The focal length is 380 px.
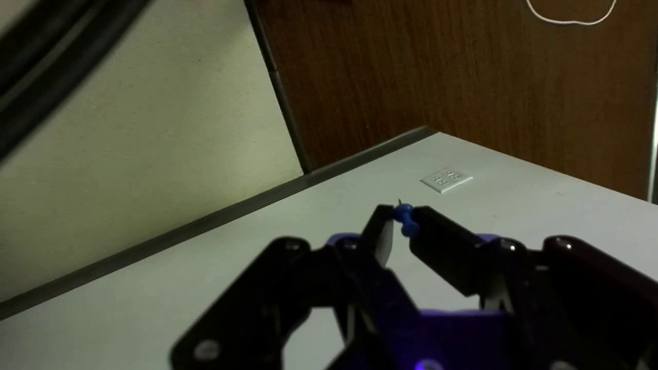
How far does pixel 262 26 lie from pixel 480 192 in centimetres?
92.0

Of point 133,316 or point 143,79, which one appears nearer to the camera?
point 133,316

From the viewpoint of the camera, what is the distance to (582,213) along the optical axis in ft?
2.927

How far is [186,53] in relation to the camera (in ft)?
4.112

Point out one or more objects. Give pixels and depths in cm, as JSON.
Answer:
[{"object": "wall outlet", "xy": [446, 180], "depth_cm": 118.6}, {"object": "pin", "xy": [409, 226], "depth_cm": 15.9}]

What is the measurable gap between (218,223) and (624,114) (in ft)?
7.141

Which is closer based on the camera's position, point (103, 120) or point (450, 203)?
point (450, 203)

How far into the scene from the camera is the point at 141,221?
136.7cm

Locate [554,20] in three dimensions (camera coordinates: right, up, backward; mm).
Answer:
(1001, 744, -1696)

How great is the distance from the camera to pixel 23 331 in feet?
3.520

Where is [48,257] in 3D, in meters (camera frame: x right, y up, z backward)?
(-0.974, -0.245, -1.300)

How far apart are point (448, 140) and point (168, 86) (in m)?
1.028

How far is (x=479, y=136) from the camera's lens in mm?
1802

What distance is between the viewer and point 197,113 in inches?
52.03

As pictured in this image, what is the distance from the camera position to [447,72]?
164.2cm

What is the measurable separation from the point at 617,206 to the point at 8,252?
1.787 meters

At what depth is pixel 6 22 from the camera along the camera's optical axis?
106.1 centimetres

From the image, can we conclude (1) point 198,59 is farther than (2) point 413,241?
Yes
